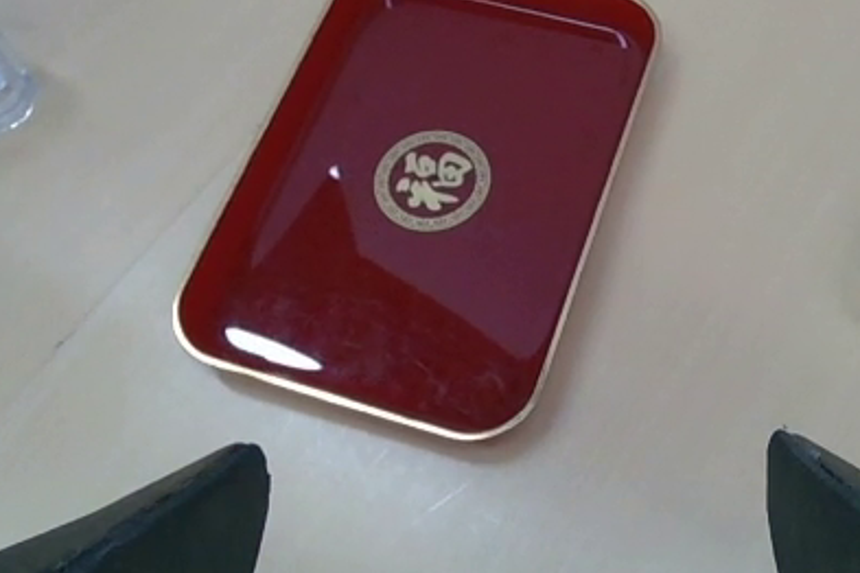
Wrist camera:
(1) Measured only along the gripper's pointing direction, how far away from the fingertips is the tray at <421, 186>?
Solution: 23.8 cm.
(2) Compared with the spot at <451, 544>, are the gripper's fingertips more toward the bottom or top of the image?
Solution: Top.
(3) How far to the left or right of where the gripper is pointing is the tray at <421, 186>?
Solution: 5.2 cm left.
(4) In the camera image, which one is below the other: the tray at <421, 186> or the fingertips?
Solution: The fingertips.
